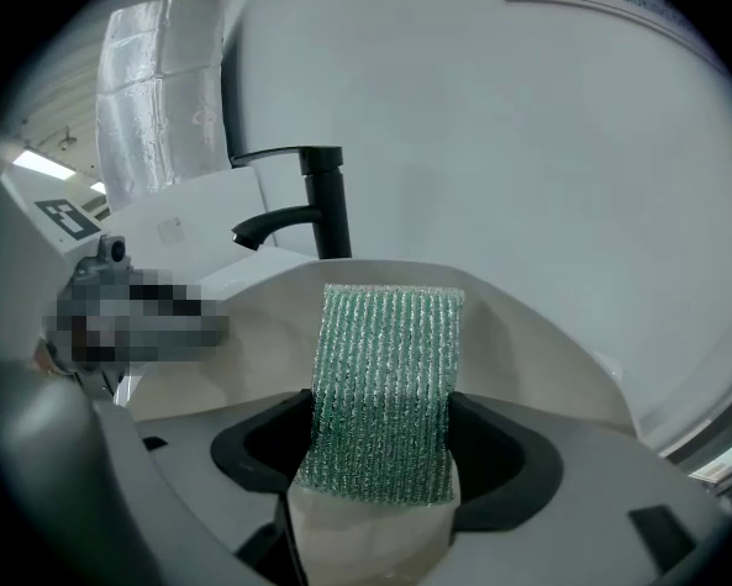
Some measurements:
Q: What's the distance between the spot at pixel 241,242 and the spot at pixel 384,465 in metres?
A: Around 0.178 meters, point to point.
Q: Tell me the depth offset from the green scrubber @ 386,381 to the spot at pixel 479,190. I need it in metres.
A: The spot at pixel 479,190 sits 0.091 meters further back.
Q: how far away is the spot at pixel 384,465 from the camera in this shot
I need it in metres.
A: Somewhere near 0.066 meters.
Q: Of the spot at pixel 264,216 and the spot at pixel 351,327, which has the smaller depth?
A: The spot at pixel 351,327 is nearer.
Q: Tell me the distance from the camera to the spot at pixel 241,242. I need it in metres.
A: Around 0.136 meters.
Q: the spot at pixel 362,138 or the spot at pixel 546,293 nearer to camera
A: The spot at pixel 546,293 is nearer.
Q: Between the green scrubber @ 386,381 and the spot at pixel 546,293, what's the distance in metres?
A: Estimated: 0.228 meters.
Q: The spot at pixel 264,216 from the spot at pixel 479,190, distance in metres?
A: I'd say 0.218 meters.
